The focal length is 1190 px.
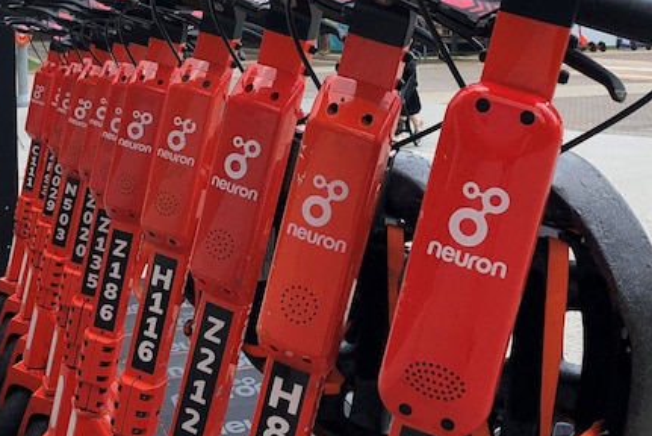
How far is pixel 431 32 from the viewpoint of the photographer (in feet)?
5.83

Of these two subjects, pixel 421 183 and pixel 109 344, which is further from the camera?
pixel 109 344

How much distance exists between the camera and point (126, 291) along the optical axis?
2750mm

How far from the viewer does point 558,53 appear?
1.45 m

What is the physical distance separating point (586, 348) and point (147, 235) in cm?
98

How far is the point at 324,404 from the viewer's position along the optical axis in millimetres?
2104

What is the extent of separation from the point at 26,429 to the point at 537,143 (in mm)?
2261

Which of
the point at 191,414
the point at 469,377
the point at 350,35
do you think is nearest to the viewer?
the point at 469,377

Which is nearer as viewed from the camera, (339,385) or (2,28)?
(339,385)

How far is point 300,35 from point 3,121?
3.03m

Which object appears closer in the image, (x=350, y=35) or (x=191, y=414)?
(x=350, y=35)

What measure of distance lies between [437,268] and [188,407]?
0.86 metres

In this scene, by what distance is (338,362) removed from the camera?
207cm

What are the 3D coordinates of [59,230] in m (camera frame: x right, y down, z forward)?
(-0.77, 0.04, 3.52)

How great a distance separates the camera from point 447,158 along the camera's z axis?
148 cm

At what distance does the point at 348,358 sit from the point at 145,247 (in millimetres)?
846

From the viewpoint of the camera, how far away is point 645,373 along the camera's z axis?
5.68 ft

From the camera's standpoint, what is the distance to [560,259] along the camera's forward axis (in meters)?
1.72

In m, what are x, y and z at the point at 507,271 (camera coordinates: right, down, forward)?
(0.22, 0.07, 1.47)

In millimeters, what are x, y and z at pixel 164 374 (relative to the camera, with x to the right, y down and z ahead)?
(-325, 314, 2450)

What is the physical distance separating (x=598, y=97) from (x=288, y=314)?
17094 millimetres

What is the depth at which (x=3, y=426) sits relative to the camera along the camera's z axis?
11.3ft

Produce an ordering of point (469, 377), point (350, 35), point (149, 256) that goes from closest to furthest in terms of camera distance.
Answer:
1. point (469, 377)
2. point (350, 35)
3. point (149, 256)
